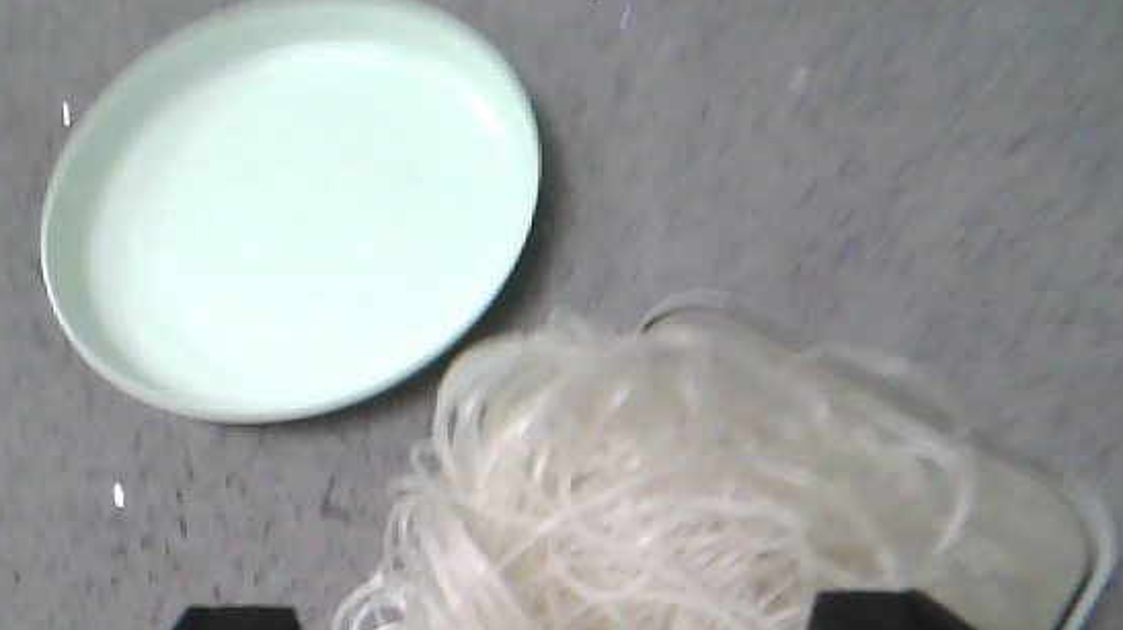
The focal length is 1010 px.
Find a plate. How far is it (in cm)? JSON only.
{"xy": [288, 206], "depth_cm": 38.3}
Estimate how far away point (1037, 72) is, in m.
0.370
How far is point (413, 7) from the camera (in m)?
0.394
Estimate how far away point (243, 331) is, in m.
0.364
